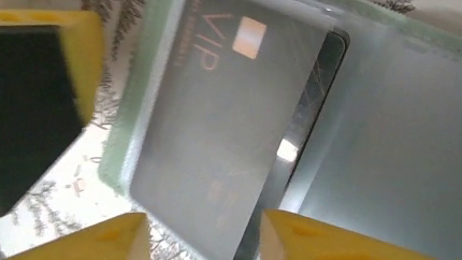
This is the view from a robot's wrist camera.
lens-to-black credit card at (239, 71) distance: 132 mm
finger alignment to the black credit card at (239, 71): 11 mm to the right, then 16 mm up
